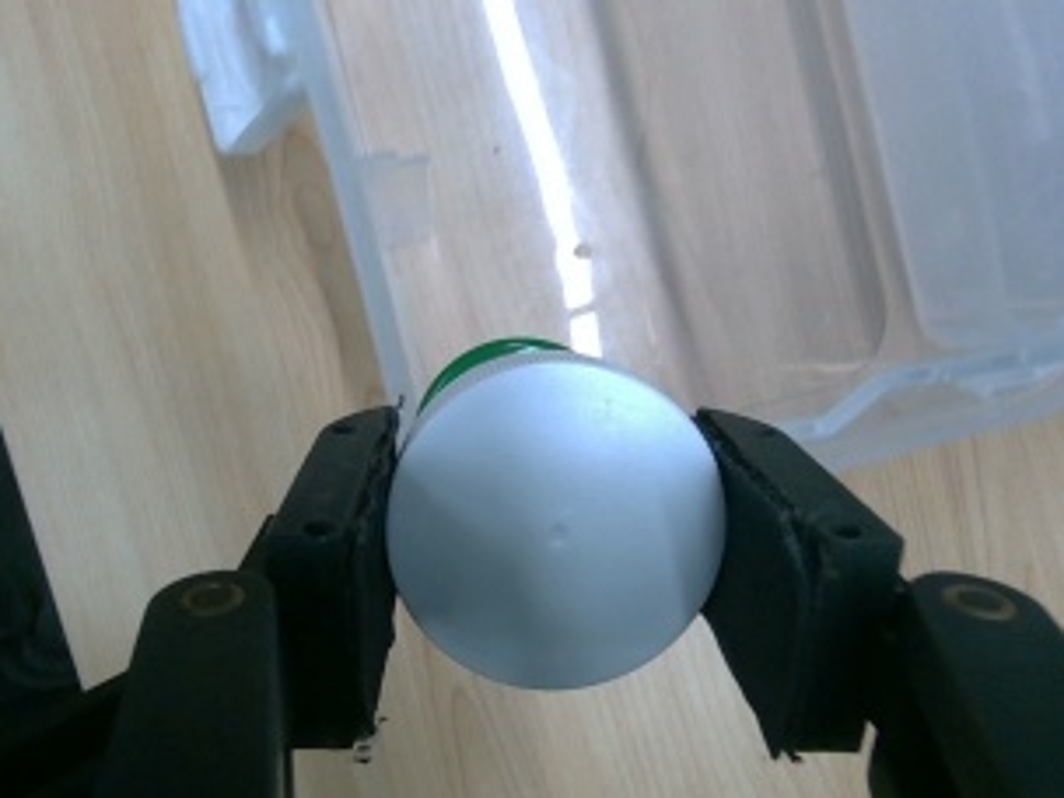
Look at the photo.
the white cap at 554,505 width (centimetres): 3.8
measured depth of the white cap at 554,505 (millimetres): 83
